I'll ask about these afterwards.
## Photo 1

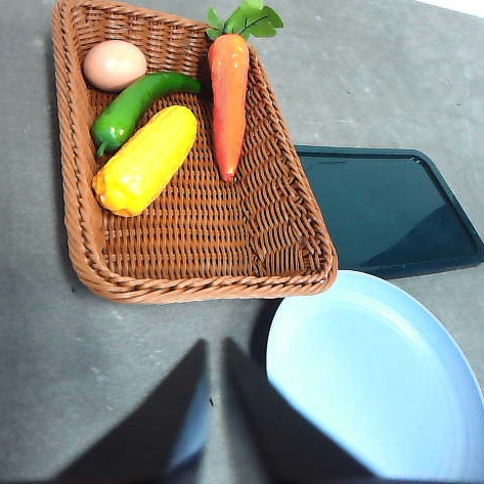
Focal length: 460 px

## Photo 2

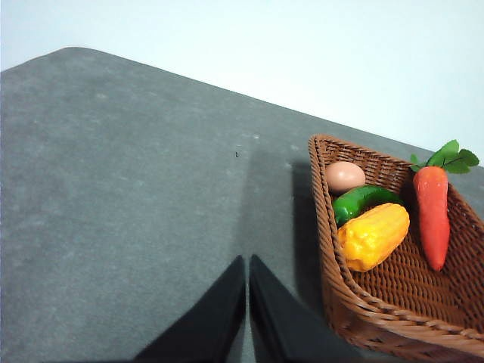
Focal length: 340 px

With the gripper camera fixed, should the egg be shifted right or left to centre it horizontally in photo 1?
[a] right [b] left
[a]
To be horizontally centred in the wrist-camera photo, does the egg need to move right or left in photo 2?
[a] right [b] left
[b]
